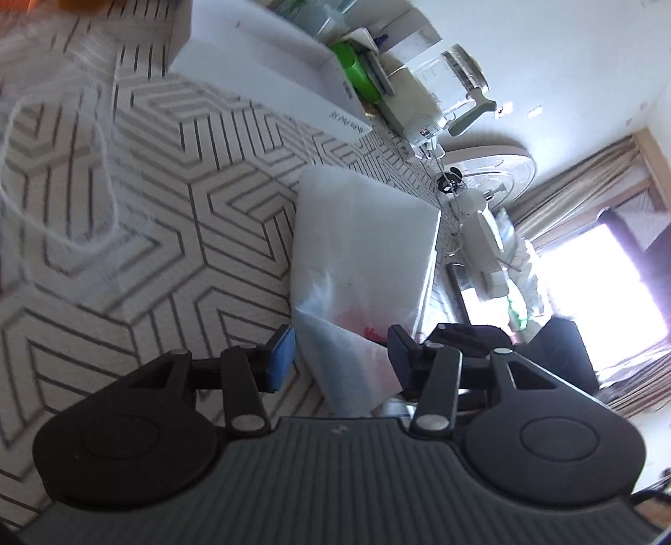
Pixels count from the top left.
The front-to-back separation from pixel (203,198) back to pixel (412,13) is 29.8 centimetres.
Taking depth into account, pixel (203,198) and pixel (262,229) are 5.1 centimetres apart.
When pixel (524,272) and pixel (392,74) are compared by distance to the camera, the closer is pixel (392,74).
